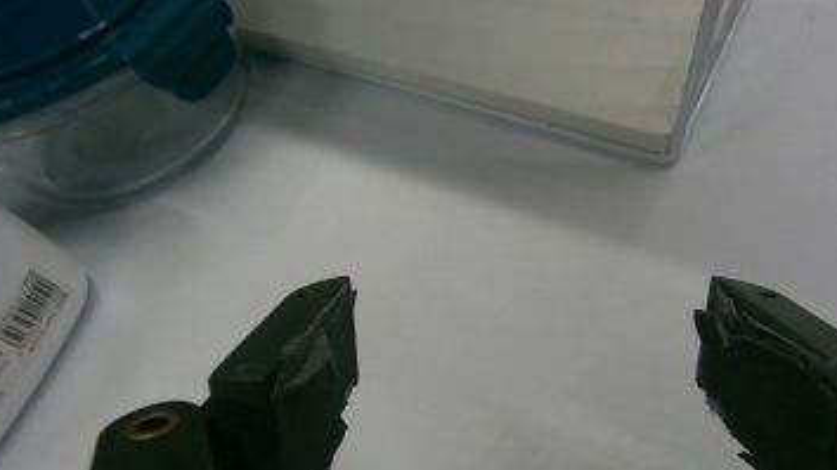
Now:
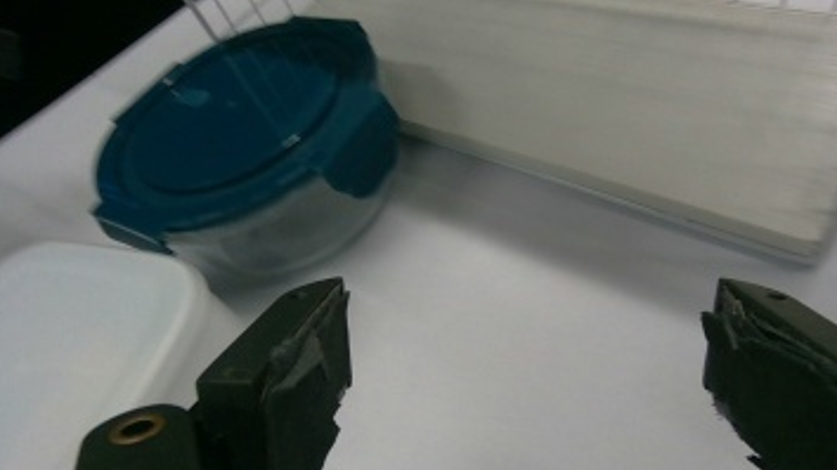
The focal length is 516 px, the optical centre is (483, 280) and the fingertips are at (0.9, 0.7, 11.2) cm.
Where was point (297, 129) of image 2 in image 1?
[108, 14]
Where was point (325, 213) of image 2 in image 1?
[158, 127]
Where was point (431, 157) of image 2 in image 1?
[290, 74]
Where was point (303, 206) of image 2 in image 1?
[120, 109]
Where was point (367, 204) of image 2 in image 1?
[207, 116]
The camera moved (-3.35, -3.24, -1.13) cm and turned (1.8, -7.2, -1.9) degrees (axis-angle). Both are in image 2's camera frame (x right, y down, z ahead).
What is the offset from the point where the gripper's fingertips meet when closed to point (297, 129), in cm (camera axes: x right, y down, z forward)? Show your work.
Match in image 1: (108, 14)
Lens distortion: small
With the camera's turn undone = (108, 14) rotated by (-1.8, 7.2, 1.9) degrees = (212, 43)
Disparity in y = 43 - 129 = -86 px
Pixels from centre = 43 - 280 = -237 px
Depth = (focal length * move down - pixels from centre * move ahead) / disparity = (516 * (-3.24) - (-237) * (-1.13)) / (-86) = (-1671.84 - 267.81) / (-86) = -1939.65 / (-86) = 22.6 cm
Right of the camera = (x - centre x) * depth / focal length = (297 - 483) * 22.6 / 516 = -8.1 cm
Down from the camera = (y - centre y) * depth / focal length = (129 - 280) * 22.6 / 516 = -6.6 cm
From the fingertips = (right, down, depth) - fingertips = (-8.1, -6.6, 22.6) - (0.9, 0.7, 11.2) = (-9.0, -7.3, 11.4) cm
Between the fingers? no
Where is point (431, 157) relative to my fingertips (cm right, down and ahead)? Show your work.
Match in image 1: (290, 74)
Lens distortion: small
With the camera's turn undone = (290, 74) rotated by (-1.8, 7.2, 1.9) degrees = (369, 95)
Disparity in x = 369 - 431 = -62 px
Pixels from centre = 369 - 483 = -114 px
Depth = (focal length * move right - pixels from centre * move ahead) / disparity = (516 * (-3.35) - (-114) * (-1.13)) / (-62) = (-1728.6 - 128.82) / (-62) = -1857.42 / (-62) = 30.0 cm
Right of the camera = (x - centre x) * depth / focal length = (431 - 483) * 30.0 / 516 = -3.0 cm
Down from the camera = (y - centre y) * depth / focal length = (157 - 280) * 30.0 / 516 = -7.2 cm
From the fingertips = (right, down, depth) - fingertips = (-3.0, -7.2, 30.0) - (0.9, 0.7, 11.2) = (-3.9, -7.9, 18.8) cm
Between the fingers? no
